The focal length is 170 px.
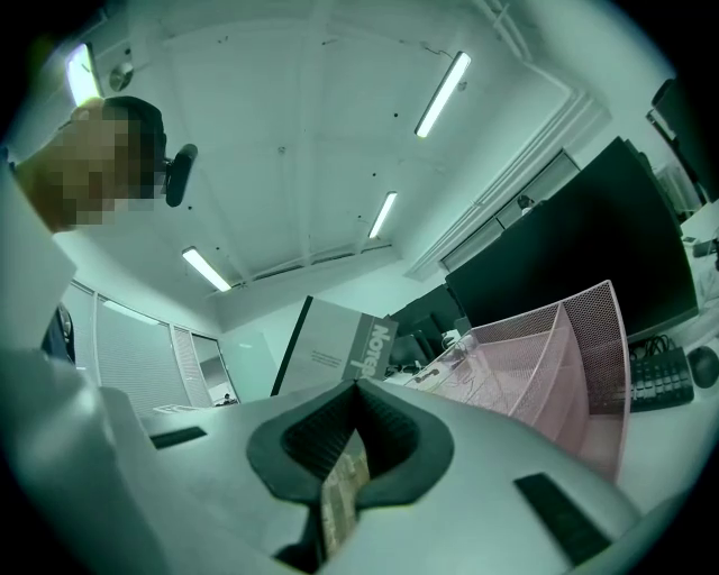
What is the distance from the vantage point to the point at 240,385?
2460 millimetres

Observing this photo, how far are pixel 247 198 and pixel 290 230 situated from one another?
103.7 cm

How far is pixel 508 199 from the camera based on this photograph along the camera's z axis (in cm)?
211.0

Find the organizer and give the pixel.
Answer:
[552, 347]

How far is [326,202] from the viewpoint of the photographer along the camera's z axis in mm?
2740

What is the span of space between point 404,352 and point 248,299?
335.5cm

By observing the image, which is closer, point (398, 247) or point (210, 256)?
point (210, 256)

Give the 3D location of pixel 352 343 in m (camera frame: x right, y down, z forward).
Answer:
(-0.010, 0.069, 0.214)

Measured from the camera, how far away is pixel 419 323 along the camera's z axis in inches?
45.88

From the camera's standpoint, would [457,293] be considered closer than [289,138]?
Yes

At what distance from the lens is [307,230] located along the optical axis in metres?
2.952

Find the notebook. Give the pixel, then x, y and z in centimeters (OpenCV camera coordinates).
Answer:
[337, 343], at (-2.9, 6.9, 21.2)

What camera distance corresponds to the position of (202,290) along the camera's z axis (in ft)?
8.437

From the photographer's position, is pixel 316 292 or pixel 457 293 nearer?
pixel 457 293

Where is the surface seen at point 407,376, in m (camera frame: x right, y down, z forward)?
(0.319, 0.590, 1.054)

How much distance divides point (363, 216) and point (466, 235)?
2.185 m

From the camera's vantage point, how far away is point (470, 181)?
2310 mm

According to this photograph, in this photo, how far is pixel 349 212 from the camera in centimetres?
322.7

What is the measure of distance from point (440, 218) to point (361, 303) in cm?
247.7
